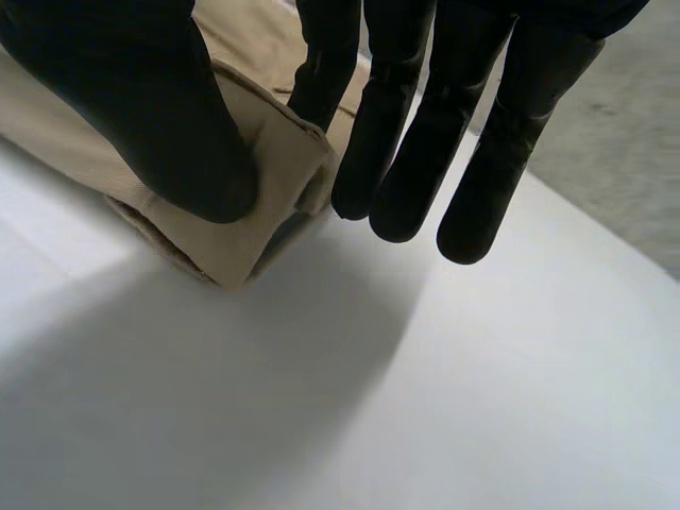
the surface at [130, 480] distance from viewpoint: 3.7 inches
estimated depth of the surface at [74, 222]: 5.3 inches
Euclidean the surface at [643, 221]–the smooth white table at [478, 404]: 20.2 inches
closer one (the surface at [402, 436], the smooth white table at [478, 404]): the surface at [402, 436]
